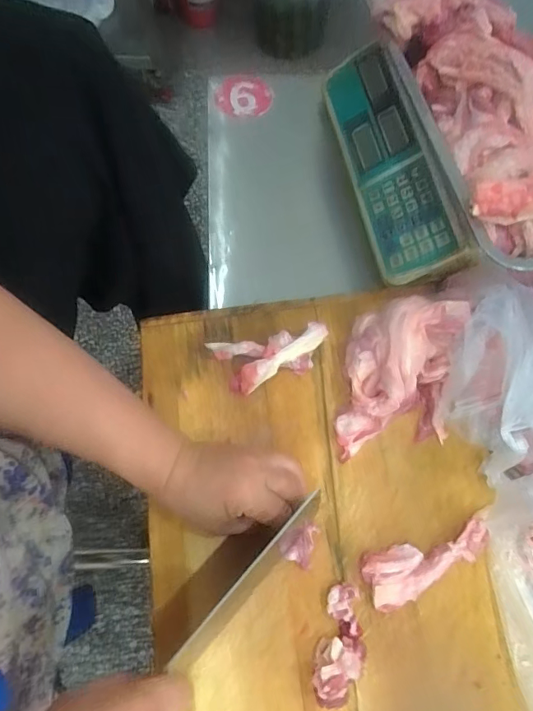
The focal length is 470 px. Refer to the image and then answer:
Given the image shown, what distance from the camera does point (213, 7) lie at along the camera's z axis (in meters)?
1.254

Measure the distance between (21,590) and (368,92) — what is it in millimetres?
625

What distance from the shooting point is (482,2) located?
474 mm

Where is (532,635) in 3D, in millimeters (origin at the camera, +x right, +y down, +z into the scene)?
(213, 224, 374)

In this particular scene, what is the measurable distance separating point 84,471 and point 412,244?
0.721 metres

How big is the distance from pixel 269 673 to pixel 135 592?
0.516 m

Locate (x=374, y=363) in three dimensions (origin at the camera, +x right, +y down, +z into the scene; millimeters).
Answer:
(103, 7, 443)

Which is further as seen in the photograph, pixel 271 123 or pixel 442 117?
pixel 271 123

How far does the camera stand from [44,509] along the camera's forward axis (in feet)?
1.355

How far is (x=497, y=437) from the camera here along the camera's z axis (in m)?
0.417

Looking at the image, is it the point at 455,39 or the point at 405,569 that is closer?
the point at 405,569

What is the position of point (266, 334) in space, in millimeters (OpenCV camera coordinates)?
(0, -22, 497)

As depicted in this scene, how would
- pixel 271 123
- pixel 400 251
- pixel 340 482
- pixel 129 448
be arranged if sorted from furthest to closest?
pixel 271 123 → pixel 400 251 → pixel 340 482 → pixel 129 448

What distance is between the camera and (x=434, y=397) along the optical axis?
45.5cm

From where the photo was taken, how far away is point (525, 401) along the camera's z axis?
1.176ft

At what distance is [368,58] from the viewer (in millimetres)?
571

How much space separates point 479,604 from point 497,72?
474 millimetres

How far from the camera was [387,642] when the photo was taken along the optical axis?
1.301 ft

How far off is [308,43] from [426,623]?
132.4 centimetres

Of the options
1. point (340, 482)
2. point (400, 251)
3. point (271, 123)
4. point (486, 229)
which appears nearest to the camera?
point (486, 229)

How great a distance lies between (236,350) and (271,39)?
3.512 ft

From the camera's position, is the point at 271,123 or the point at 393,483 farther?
the point at 271,123

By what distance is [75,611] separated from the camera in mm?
441
